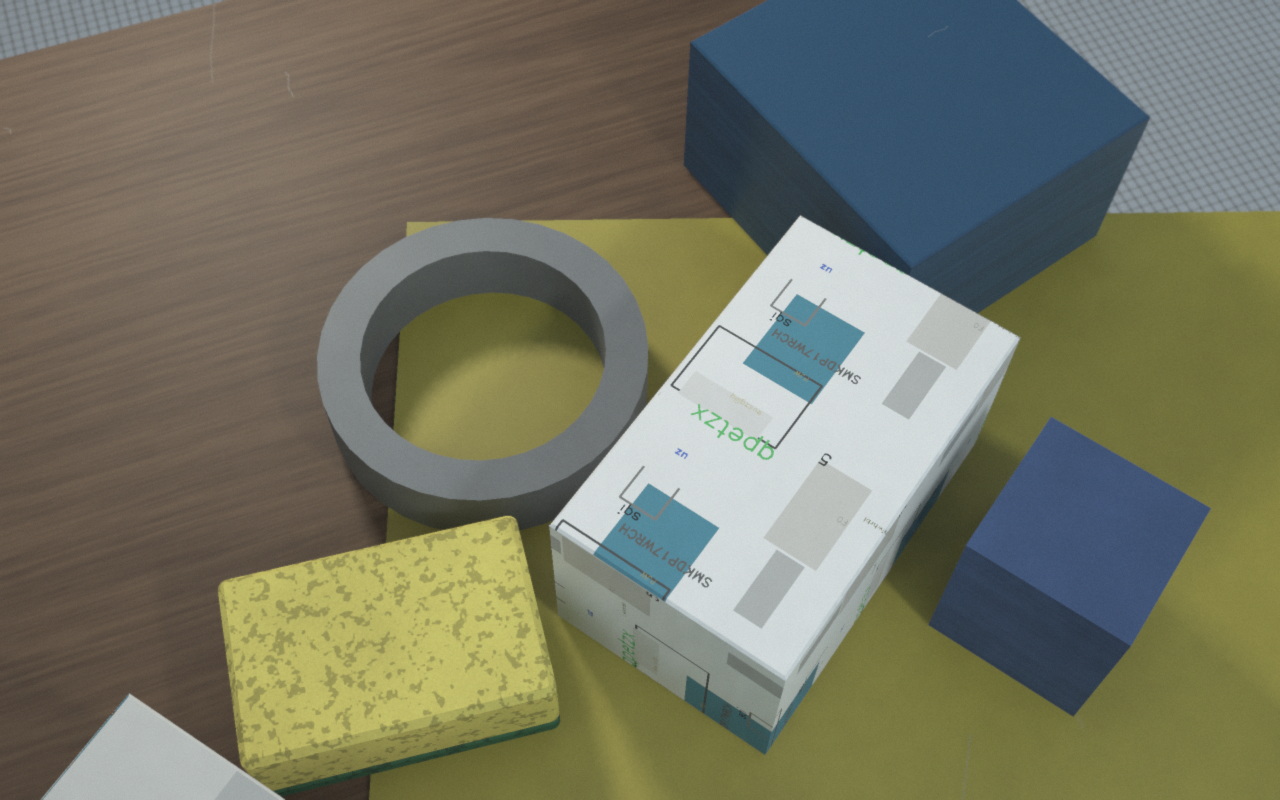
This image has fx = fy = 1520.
**Question:** depth of the box located at (777, 479)
**Answer:** 0.403 m

**Question:** Who's farther from the camera here, the block located at (1067, 566) or the point at (663, 360)?
**Answer:** the point at (663, 360)

**Question:** What is the distance between the camera and the sponge located at (386, 657)?
**Answer:** 0.412 m

**Question:** Please report the distance between the lens and the point at (333, 86).
**Answer:** 0.555 m

**Question:** Compute the norm of the vector from the box located at (777, 479) to the block located at (1067, 566).
**Answer:** 0.079 m

**Question:** How far would I have to move to get from the sponge located at (386, 657) to the point at (641, 602) in a straight line?
**Answer:** 0.073 m

**Question:** More than 0.22 m between the camera and the point at (921, 232)? (Y/N)
**Answer:** Y

**Question:** Estimate how far the point at (663, 360) lies from the point at (549, 273) in the physical scene.
**Answer:** 0.047 m

